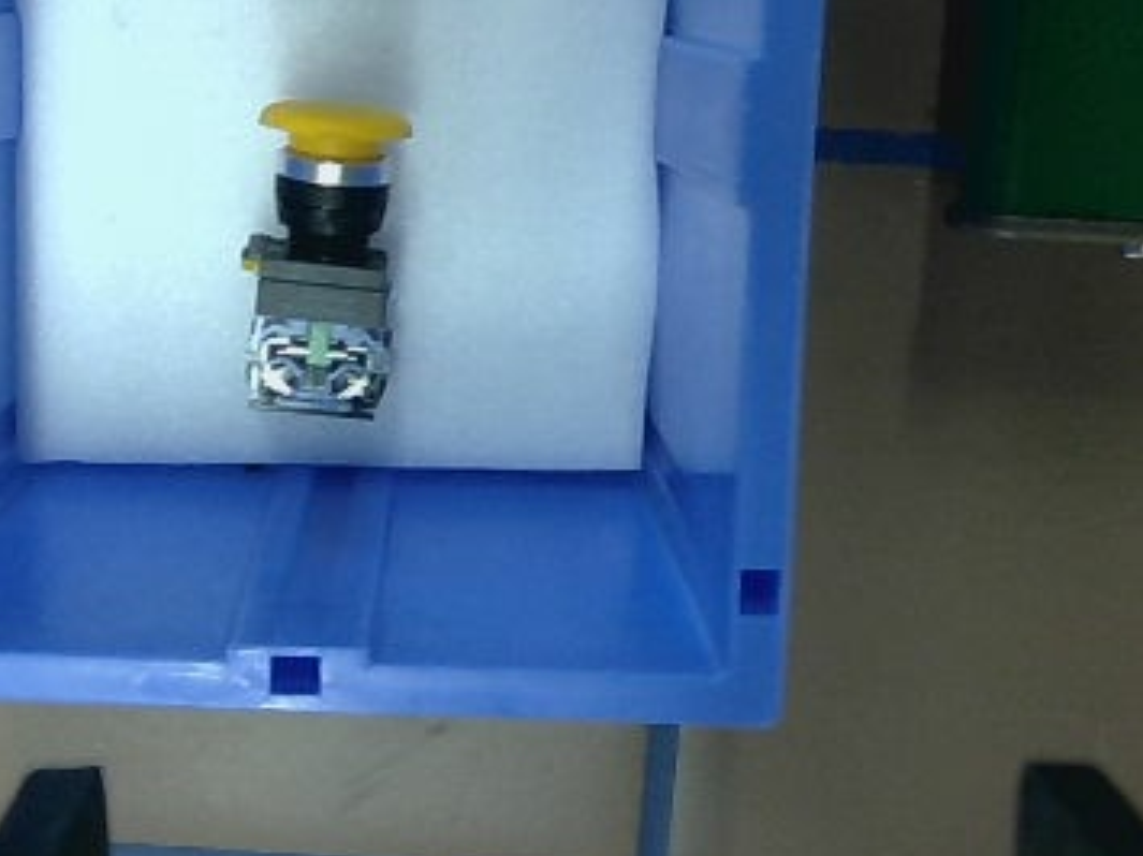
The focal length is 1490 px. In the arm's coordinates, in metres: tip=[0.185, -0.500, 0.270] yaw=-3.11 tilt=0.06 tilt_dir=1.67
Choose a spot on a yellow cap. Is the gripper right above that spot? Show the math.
Yellow cap: at (326, 127)
Going straight down, the gripper lands at: (500, 308)
Offset right in the image ≈ -0.046 m
Offset up in the image ≈ 0.052 m
Image right, in the arm's axes = (cos(yaw), sin(yaw)) = (cos(-3.11), sin(-3.11)) = (-1.000, -0.032)
Image up, in the arm's axes = (-sin(yaw), cos(yaw)) = (0.032, -1.000)
Move = offset right × image right + offset up × image up = -0.046 × (-1.000, -0.032) + 0.052 × (0.032, -1.000) = (0.048, -0.051) m
New position = tip + move = (0.185, -0.500) + (0.048, -0.051) = (0.233, -0.551) m
Distance to move = √(0.048² + (-0.051)²) = 0.070 m
Lined up (within 0.02 m)? 0.070 ≥ 0.02, so no
